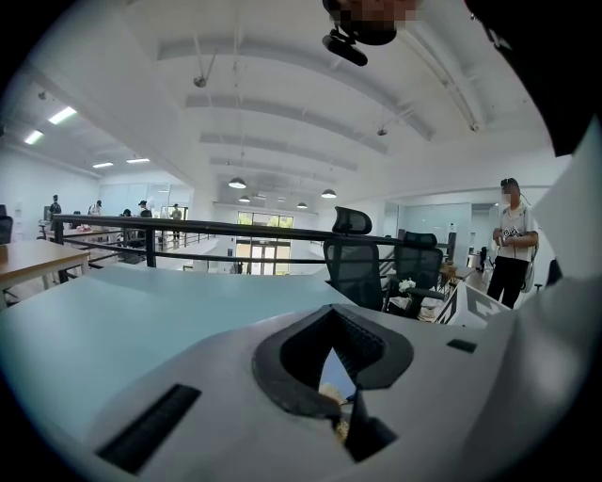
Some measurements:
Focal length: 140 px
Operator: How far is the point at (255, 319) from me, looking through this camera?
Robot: 1.2 feet
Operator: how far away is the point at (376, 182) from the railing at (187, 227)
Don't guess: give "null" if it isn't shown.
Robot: 16.2 feet
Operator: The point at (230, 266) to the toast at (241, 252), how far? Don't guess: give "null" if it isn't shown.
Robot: null
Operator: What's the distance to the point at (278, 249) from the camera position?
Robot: 23.4 feet
